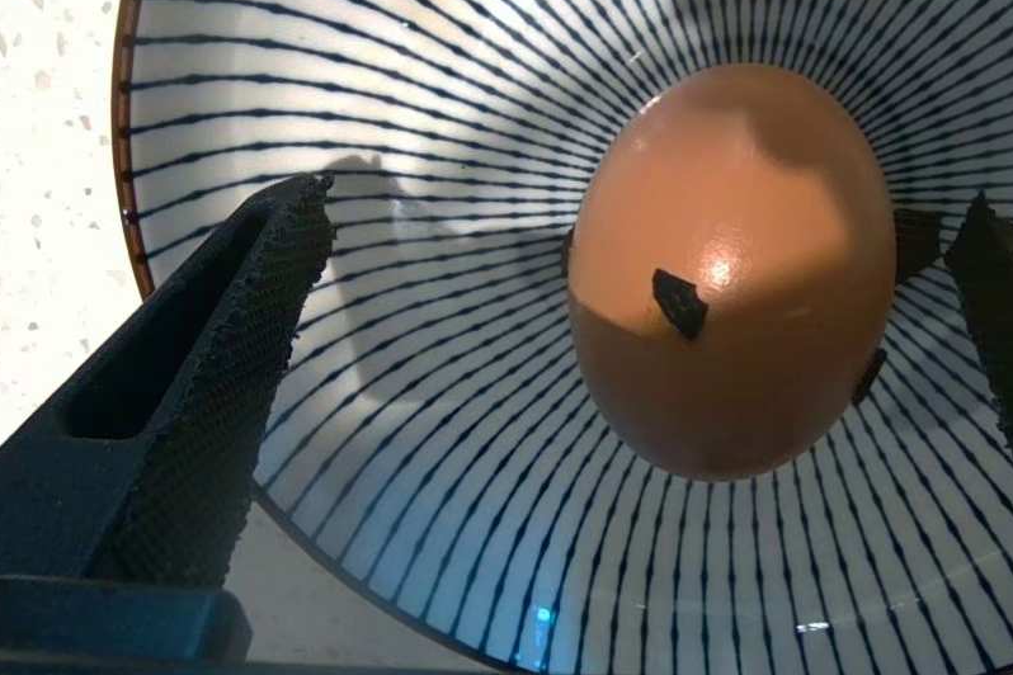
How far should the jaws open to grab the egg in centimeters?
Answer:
4.1
